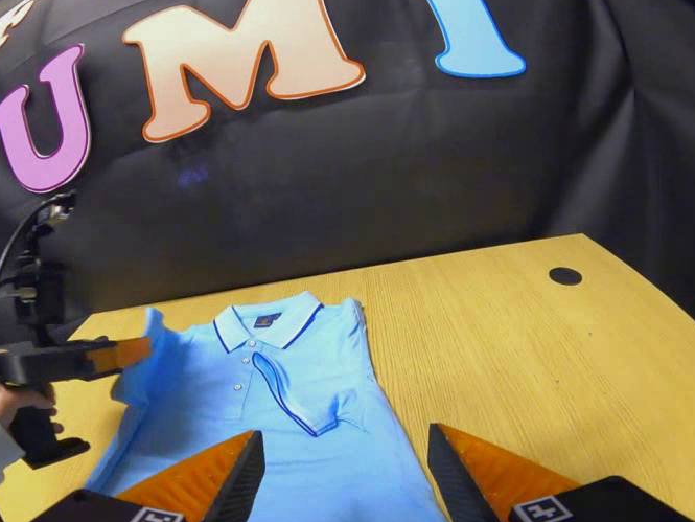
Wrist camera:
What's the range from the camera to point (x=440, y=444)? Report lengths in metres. 0.121 m
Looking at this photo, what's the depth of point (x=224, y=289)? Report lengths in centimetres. 58.8 cm
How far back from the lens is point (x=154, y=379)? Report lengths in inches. 14.3 in
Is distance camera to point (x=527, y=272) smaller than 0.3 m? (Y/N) N
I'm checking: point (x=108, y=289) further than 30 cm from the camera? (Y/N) Y
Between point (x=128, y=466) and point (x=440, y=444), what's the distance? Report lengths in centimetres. 34.3 cm
